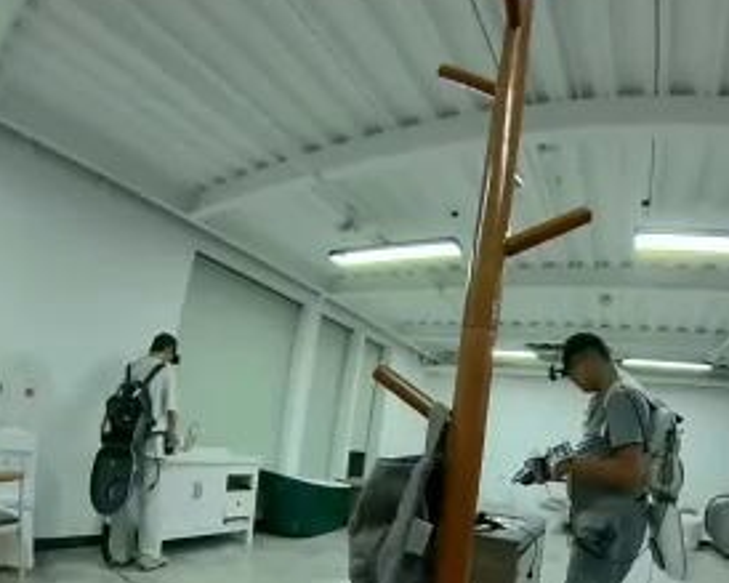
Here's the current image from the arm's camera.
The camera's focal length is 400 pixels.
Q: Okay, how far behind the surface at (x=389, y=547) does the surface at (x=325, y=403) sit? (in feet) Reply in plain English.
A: In this image, the surface at (x=325, y=403) is behind the surface at (x=389, y=547) by roughly 17.9 feet.
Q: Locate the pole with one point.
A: (x=477, y=336)
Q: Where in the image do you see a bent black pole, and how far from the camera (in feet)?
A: I can't see the bent black pole here.
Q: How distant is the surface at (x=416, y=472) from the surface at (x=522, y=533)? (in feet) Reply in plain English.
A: The straight-line distance between the surface at (x=522, y=533) and the surface at (x=416, y=472) is 5.7 feet.
